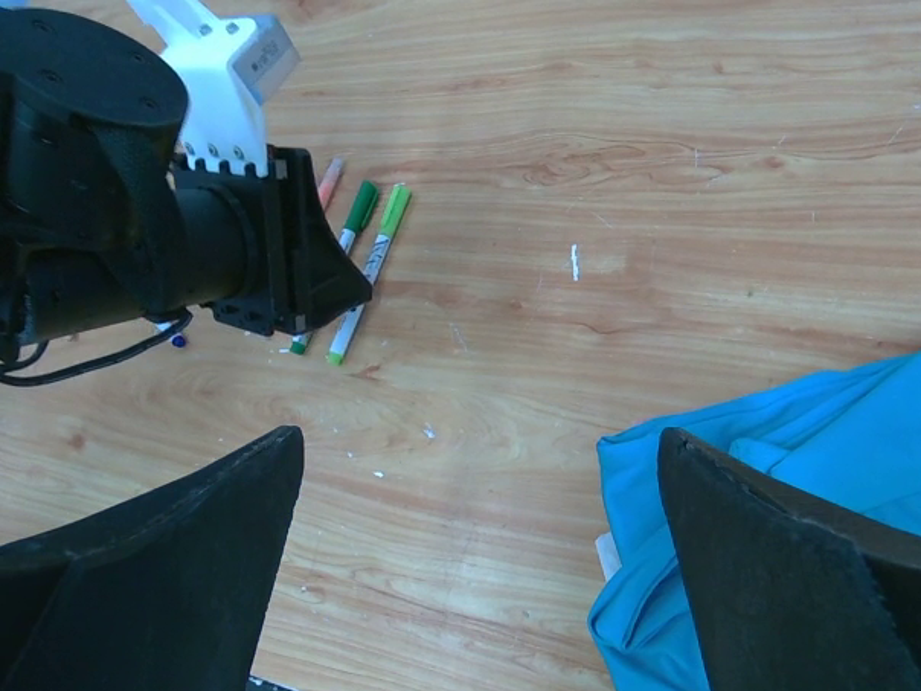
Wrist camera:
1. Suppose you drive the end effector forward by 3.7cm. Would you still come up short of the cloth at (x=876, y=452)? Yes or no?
yes
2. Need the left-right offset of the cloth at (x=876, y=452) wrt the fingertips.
right 18cm
